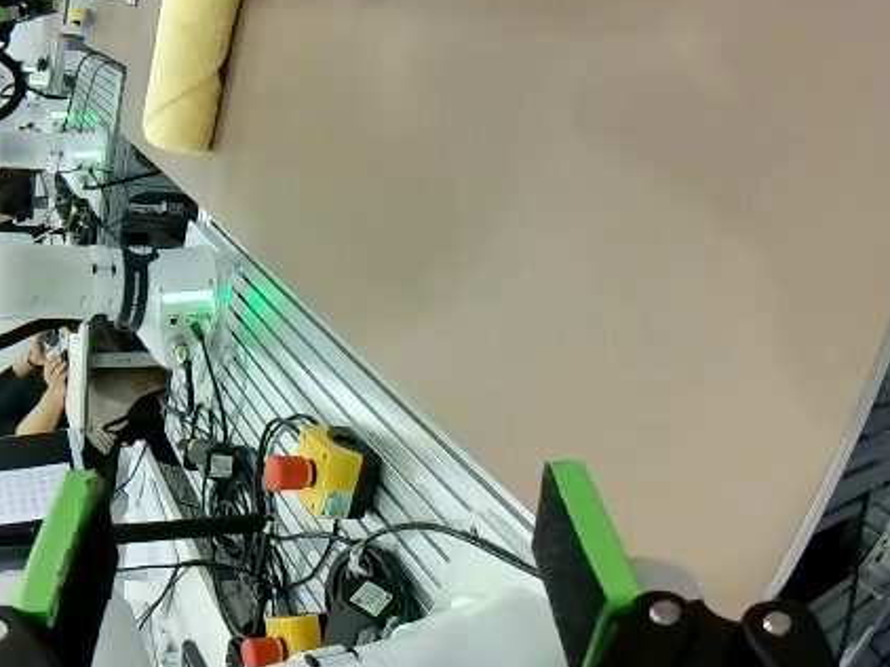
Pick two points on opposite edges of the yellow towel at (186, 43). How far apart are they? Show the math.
Physical size ≈ 7.4 cm
Edges: (156, 37), (227, 52)
Size in the image = sqrt((227 - 156)^2 + (52 - 37)^2) = 73 px
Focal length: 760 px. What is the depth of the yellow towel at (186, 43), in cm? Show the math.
Depth = focal length * physical size / size in the image = 760 * 7.4 / 73 = 77.0 cm
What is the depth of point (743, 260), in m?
0.263
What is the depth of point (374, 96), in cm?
50.6
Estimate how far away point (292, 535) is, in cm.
90.2
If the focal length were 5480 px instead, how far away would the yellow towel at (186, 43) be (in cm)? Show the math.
Depth = focal length * physical size / size in the image = 5480 * 7.4 / 73 = 555.5 cm
